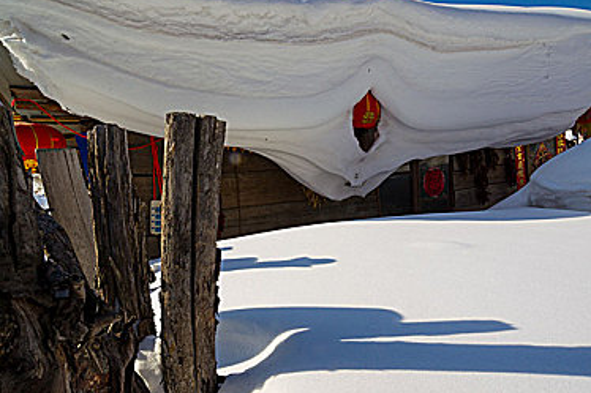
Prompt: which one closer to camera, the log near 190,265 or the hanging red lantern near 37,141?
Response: The log.

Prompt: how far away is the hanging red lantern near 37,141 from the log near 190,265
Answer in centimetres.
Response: 348.5 centimetres.

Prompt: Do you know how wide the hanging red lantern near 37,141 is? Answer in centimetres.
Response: 42.2 centimetres.

